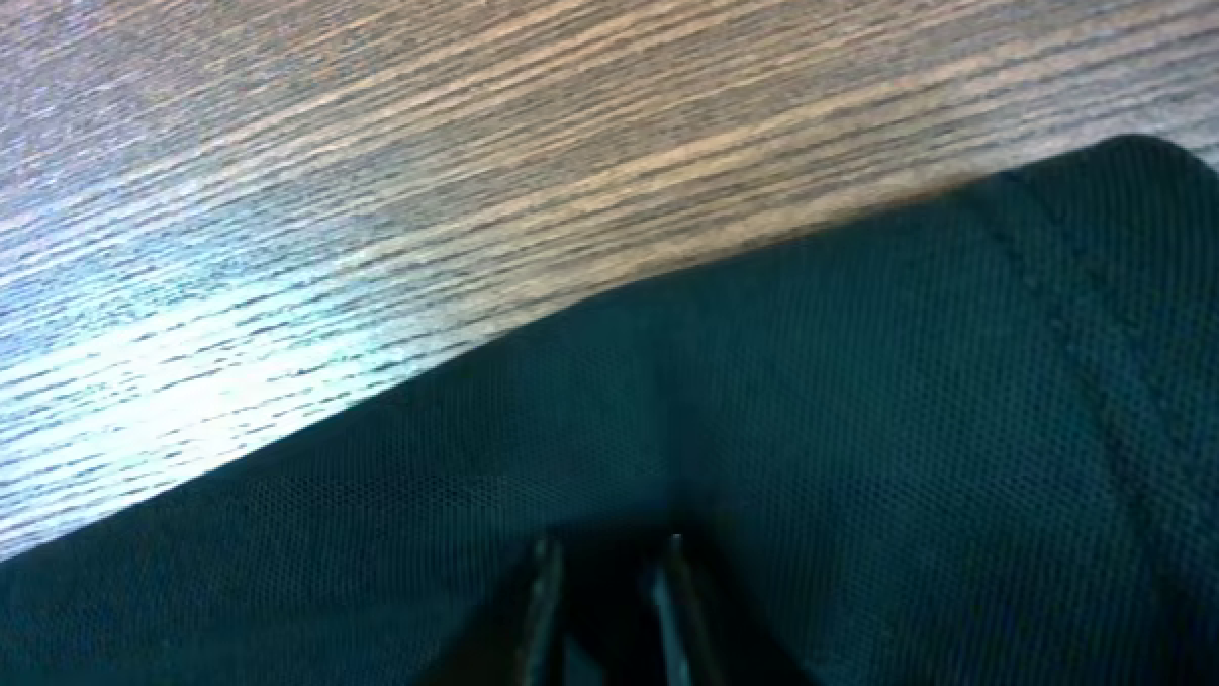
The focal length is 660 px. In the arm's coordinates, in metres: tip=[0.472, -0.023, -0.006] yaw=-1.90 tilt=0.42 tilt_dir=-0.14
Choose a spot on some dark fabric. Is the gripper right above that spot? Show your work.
Dark fabric: pixel (943, 401)
Where the gripper would land: (626, 561)
Error right in the image ≈ 0.041 m
Error up in the image ≈ 0.026 m
Image right, in the arm's axes = (cos(yaw), sin(yaw)) = (cos(-1.90), sin(-1.90)) = (-0.323, -0.946)
Image up, in the arm's axes = (-sin(yaw), cos(yaw)) = (0.946, -0.323)
Move = error right × image right + error up × image up = 0.041 × (-0.323, -0.946) + 0.026 × (0.946, -0.323) = (0.011, -0.047) m
New position = tip + move = (0.472, -0.023) + (0.011, -0.047) = (0.483, -0.070) m
Length of the move = √(0.011² + (-0.047)²) = 0.048 m
Lined up (within 0.02 m)? 0.048 ≥ 0.02, so no
